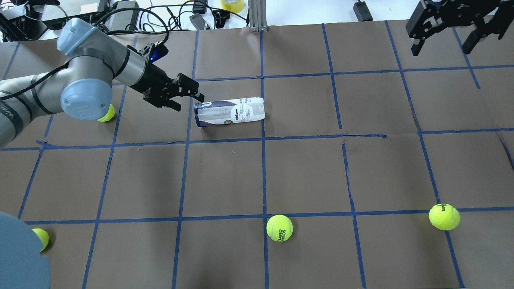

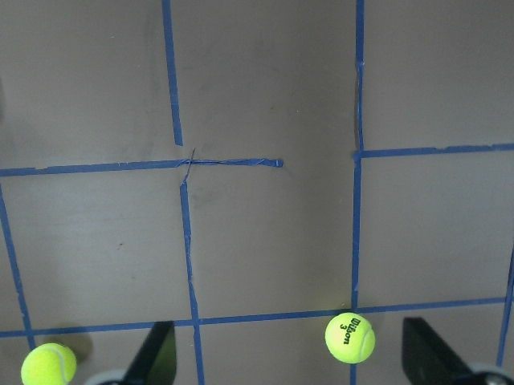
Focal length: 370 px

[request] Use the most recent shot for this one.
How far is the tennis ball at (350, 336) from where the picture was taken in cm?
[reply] 50.9 cm
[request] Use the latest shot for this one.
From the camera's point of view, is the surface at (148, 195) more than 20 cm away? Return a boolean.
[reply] true
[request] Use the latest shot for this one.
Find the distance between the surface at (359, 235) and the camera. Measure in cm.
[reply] 53.3 cm
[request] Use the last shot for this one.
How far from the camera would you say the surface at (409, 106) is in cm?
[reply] 49.3 cm
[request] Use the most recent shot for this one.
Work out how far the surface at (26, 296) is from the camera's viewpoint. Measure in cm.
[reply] 53.2 cm
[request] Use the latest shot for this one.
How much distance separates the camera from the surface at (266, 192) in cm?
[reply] 51.2 cm
